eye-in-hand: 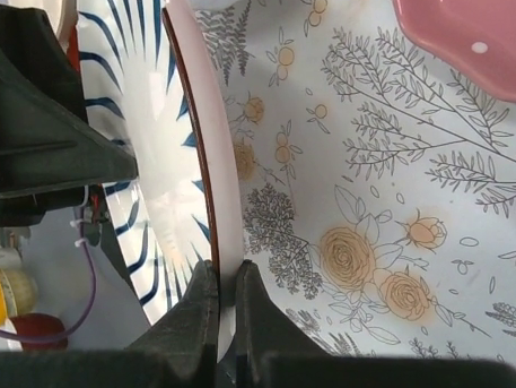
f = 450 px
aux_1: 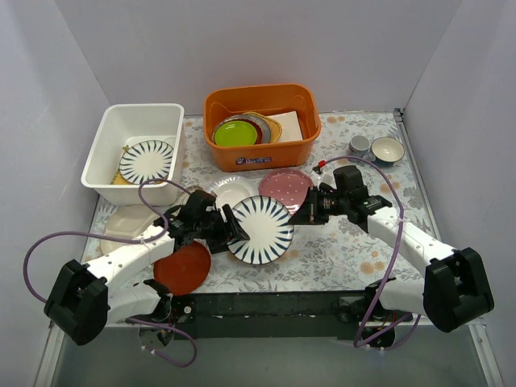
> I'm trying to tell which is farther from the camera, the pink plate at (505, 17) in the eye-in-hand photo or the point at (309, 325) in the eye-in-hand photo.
The point at (309, 325) in the eye-in-hand photo.
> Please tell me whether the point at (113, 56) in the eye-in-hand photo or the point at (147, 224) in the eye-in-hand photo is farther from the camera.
The point at (147, 224) in the eye-in-hand photo.
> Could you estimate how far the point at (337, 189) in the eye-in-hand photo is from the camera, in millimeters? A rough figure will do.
266 millimeters.
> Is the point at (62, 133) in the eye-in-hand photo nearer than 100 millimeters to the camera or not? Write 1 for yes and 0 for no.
0
